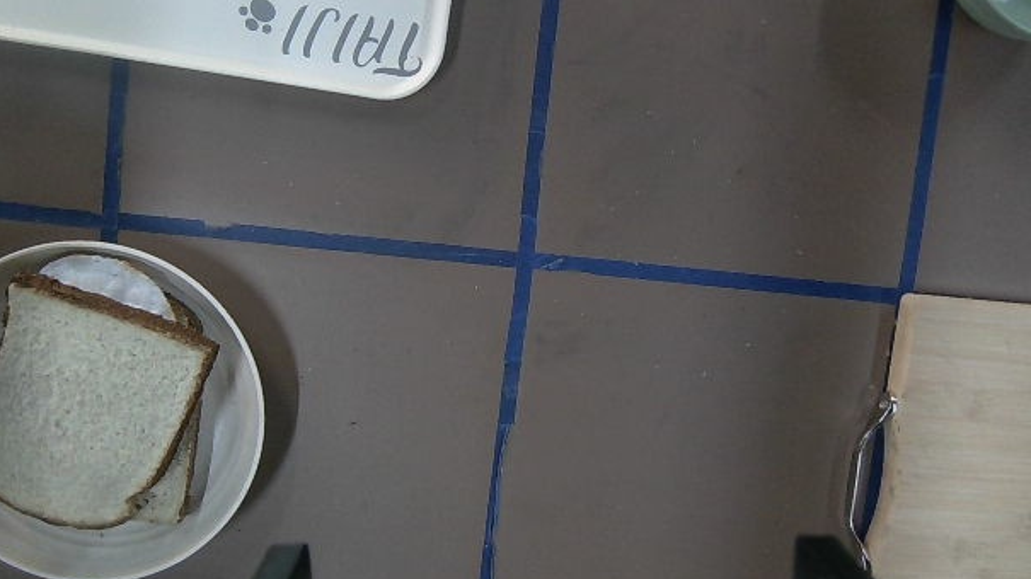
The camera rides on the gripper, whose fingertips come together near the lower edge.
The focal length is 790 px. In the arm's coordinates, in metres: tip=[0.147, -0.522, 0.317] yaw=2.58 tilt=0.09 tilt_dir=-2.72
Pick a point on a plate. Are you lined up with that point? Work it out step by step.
Plate: at (135, 549)
Spot straight below the gripper: (485, 350)
Error right in the image ≈ -0.210 m
Error up in the image ≈ -0.112 m
Image right, in the arm's axes = (cos(yaw), sin(yaw)) = (cos(2.58), sin(2.58)) = (-0.846, 0.533)
Image up, in the arm's axes = (-sin(yaw), cos(yaw)) = (-0.533, -0.846)
Move = error right · image right + error up · image up = -0.210 · (-0.846, 0.533) + (-0.112) · (-0.533, -0.846) = (0.237, -0.017) m
New position = tip + move = (0.147, -0.522) + (0.237, -0.017) = (0.384, -0.539) m
Distance to move = √(0.237² + (-0.017)²) = 0.238 m
Lined up (within 0.02 m)? 0.238 ≥ 0.02, so no
